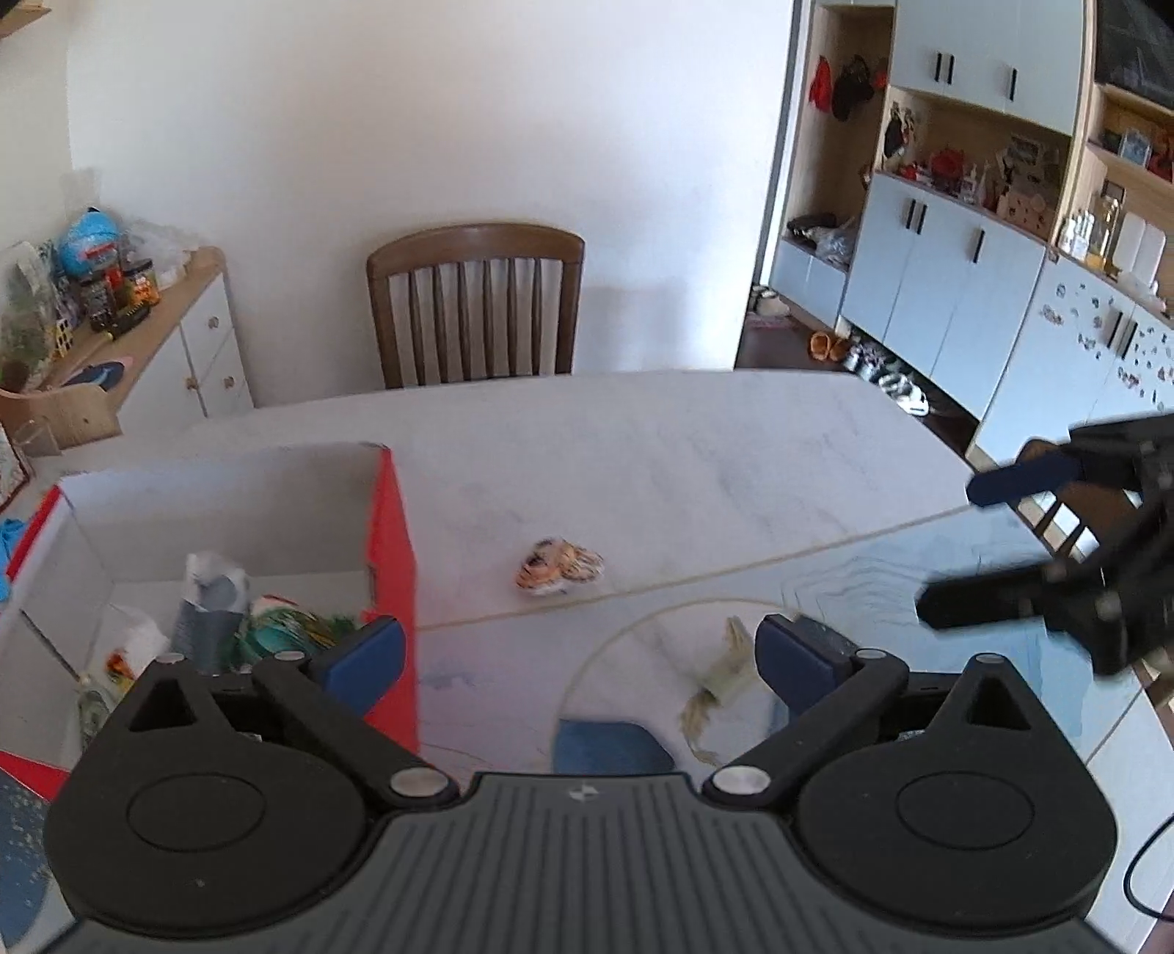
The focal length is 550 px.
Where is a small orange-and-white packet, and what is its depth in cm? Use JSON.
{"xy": [558, 569], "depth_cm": 35.7}
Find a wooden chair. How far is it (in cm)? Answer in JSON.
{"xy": [478, 301], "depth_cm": 113.9}
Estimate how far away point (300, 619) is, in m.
0.266
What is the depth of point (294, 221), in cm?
93.2
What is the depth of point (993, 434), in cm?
178.5
